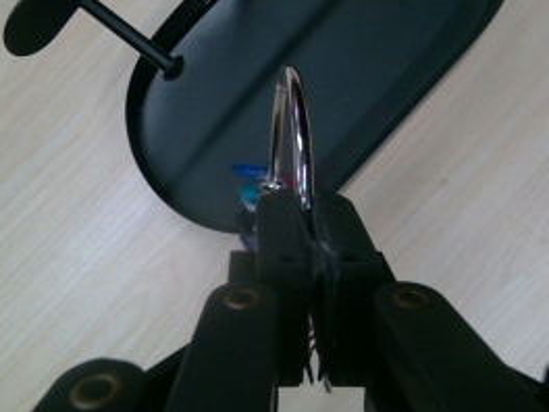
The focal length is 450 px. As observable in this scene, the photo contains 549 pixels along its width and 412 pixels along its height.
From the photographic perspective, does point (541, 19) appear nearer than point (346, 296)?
No

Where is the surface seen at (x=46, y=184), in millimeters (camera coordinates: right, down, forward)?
(-157, -15, 305)

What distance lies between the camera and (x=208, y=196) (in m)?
0.310

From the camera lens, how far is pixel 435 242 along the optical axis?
0.319 metres

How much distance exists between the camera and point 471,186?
320mm

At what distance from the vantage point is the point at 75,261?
30.6cm

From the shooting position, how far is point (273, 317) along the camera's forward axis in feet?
0.224

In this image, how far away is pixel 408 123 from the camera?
31.6 centimetres

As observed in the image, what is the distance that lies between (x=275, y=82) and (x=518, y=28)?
175 mm

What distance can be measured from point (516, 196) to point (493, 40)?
110 millimetres

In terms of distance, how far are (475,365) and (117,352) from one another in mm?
296

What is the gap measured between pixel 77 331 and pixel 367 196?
221 mm

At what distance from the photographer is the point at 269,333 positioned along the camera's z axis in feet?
0.213

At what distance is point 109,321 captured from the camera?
1.013ft

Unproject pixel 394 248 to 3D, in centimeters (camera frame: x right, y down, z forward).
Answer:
(8.3, 3.0, 31.8)

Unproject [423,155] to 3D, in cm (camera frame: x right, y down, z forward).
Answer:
(10.3, -3.6, 31.7)

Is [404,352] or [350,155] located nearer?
[404,352]

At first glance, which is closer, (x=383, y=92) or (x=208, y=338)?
(x=208, y=338)

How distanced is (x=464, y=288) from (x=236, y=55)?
227 mm

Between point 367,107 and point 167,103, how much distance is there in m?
0.138

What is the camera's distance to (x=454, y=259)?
32.0 centimetres
